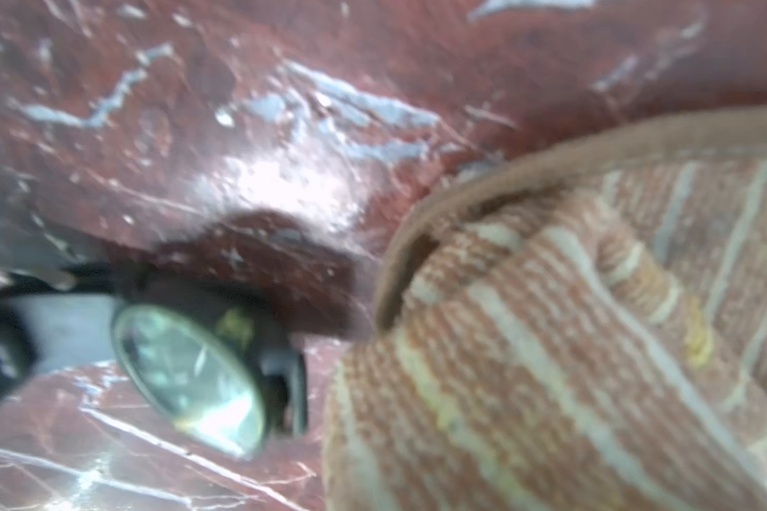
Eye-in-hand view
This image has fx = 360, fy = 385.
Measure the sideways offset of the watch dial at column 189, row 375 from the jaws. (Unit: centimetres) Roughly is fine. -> left by 5
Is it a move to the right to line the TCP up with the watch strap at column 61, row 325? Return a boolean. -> False
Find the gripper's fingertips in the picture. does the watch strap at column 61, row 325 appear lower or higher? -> Higher
